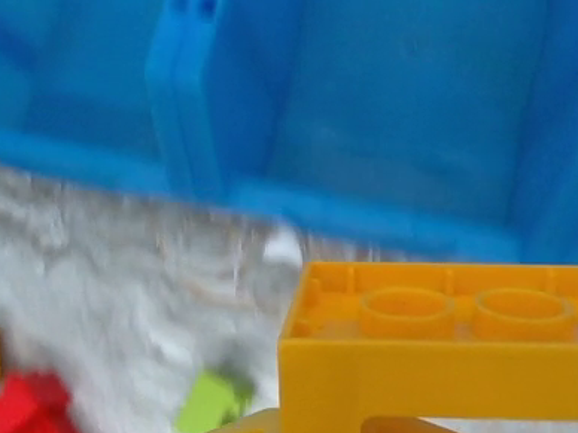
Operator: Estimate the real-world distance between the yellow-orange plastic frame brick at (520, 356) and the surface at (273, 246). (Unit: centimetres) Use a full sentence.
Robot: The vector from the yellow-orange plastic frame brick at (520, 356) to the surface at (273, 246) has a length of 24.8 cm.
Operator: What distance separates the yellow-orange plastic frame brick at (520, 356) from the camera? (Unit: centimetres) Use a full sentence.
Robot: In camera coordinates, the yellow-orange plastic frame brick at (520, 356) has a depth of 6.2 cm.
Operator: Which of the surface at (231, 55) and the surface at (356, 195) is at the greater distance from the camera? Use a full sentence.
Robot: Comparing the surface at (356, 195) and the surface at (231, 55), the more distant object is the surface at (356, 195).
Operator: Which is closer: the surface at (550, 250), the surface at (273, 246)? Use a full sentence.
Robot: Checking the surface at (550, 250) against the surface at (273, 246), the one with less depth is the surface at (550, 250).
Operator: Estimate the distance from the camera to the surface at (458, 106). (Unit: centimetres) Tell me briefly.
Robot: The depth of the surface at (458, 106) is 30.0 cm.
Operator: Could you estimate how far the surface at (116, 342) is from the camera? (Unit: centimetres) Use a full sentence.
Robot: From the viewpoint of this photo, the surface at (116, 342) is 31.4 cm away.
